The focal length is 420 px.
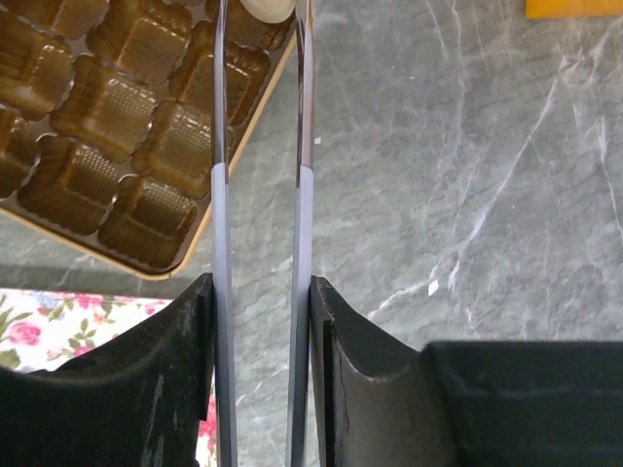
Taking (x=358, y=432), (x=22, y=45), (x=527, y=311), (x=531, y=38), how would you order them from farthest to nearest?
1. (x=527, y=311)
2. (x=531, y=38)
3. (x=22, y=45)
4. (x=358, y=432)

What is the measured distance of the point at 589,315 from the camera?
1.112 feet

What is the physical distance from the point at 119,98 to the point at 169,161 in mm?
44

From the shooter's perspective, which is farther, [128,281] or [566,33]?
[566,33]

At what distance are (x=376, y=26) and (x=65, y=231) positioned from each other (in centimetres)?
22.3

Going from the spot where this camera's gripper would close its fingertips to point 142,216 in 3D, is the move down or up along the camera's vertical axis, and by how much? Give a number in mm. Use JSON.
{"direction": "up", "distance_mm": 27}

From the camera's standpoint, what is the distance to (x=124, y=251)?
0.217 meters

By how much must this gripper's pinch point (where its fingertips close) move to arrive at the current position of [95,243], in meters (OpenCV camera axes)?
(-0.096, -0.013, 0.063)

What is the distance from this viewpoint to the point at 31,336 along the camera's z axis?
10.33 inches

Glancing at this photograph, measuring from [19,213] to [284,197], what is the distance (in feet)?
0.497

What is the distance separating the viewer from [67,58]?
218 millimetres

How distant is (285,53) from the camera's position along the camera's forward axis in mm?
217

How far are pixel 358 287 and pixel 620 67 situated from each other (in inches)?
9.47

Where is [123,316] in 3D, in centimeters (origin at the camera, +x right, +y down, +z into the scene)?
(-12.5, 5.5, 27.1)

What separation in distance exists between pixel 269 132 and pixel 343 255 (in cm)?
9.7

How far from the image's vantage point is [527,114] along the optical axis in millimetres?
302

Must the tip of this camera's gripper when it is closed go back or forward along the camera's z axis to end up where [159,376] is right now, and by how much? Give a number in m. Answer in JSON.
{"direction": "back", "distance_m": 0.076}

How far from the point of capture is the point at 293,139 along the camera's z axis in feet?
0.905

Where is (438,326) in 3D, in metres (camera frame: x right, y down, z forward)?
(0.092, 0.068, 0.317)

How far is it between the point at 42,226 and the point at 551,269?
1.111 ft

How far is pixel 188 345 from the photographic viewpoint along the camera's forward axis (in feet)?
0.322

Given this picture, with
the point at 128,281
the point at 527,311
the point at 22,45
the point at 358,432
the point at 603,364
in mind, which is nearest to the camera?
the point at 603,364

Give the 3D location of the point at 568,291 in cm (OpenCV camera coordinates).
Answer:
(19.4, 4.4, 33.2)

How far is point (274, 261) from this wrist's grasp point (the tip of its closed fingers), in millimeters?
139

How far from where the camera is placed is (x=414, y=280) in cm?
30.8

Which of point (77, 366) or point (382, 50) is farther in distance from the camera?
point (382, 50)

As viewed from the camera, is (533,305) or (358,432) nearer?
(358,432)
